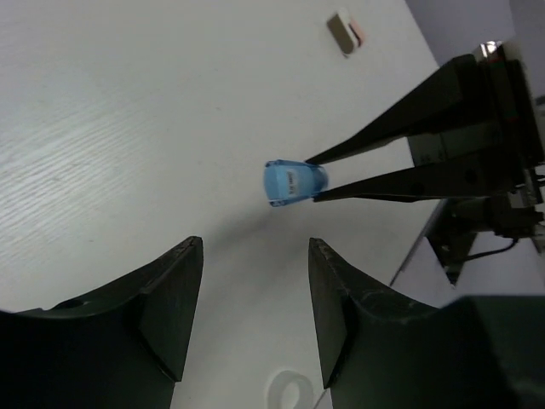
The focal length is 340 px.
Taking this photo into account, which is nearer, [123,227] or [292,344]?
[123,227]

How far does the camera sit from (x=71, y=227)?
282 millimetres

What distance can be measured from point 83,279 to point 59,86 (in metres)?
0.170

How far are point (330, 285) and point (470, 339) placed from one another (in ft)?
0.191

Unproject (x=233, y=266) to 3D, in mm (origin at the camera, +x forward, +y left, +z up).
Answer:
(361, 35, -63)

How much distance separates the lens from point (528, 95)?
15.2 centimetres

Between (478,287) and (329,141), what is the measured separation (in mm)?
437

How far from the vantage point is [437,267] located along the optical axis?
57.2cm

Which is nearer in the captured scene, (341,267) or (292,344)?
(341,267)

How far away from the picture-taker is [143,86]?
1.098 ft

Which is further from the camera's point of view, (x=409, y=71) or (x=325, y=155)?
(x=409, y=71)

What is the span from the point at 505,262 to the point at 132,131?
2.586 feet

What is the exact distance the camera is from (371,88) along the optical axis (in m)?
0.547

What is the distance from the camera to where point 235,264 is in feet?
1.189

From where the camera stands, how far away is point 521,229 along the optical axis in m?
0.505

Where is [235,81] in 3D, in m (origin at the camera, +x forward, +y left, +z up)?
(0.398, 0.037, 0.150)

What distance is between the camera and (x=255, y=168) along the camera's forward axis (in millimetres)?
395
